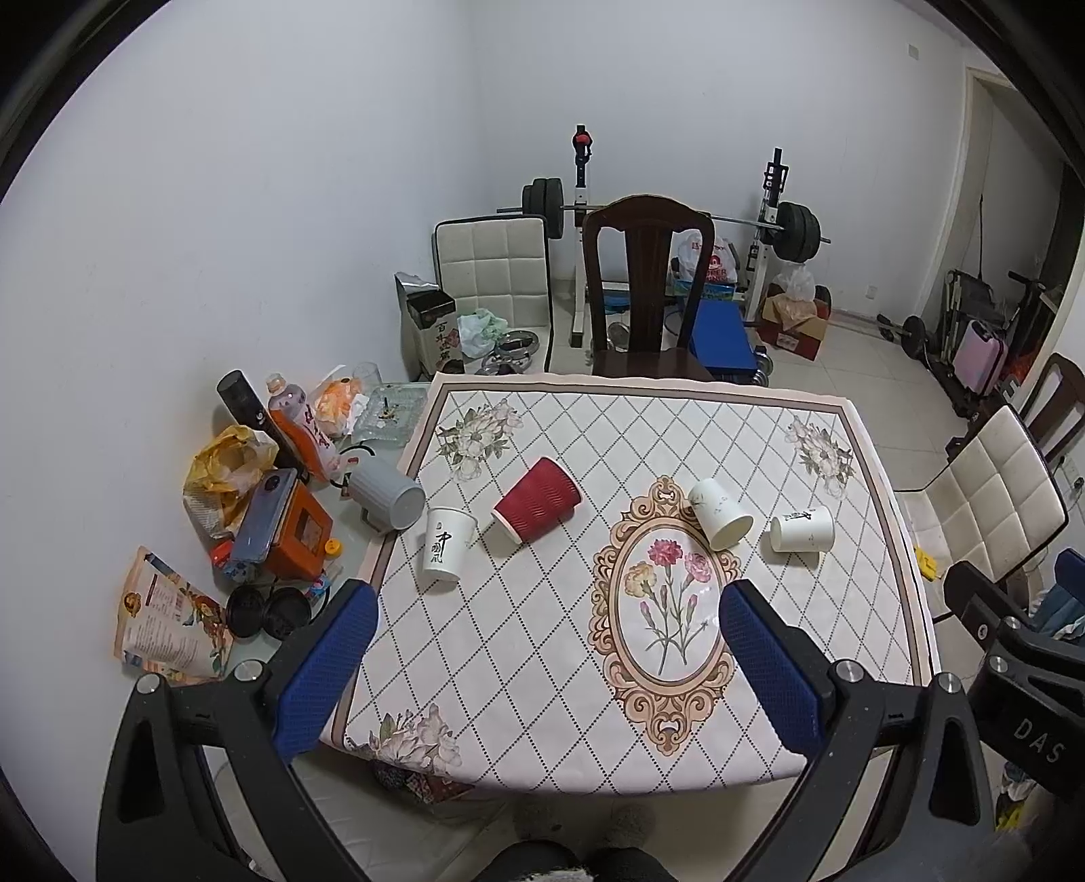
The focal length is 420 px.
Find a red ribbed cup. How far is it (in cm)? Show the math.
Location: (538, 499)
Edges: (513, 530), (568, 475)
Size in the image = √((568 − 513)² + (530 − 475)²) = 78 px
Actual size ≈ 10.9 cm
Distance from the camera = focal length × actual size / size in the image = 420 × 10.9 / 78 = 58.7 cm
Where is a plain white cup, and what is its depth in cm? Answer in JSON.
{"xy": [721, 513], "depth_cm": 55.3}
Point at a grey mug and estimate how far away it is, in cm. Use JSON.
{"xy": [388, 491], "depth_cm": 59.5}
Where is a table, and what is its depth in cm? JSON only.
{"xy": [679, 733], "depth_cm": 42.2}
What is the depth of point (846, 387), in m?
1.907
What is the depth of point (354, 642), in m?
0.101
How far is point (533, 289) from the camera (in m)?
1.445
